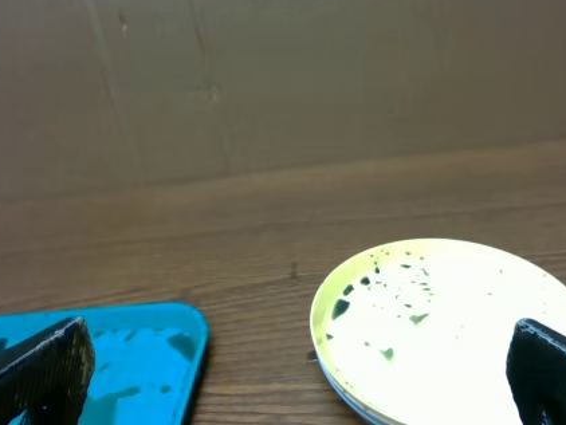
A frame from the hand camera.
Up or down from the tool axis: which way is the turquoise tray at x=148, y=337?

down

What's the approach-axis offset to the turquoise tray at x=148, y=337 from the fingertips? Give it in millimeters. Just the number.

203

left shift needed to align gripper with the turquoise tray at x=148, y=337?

yes

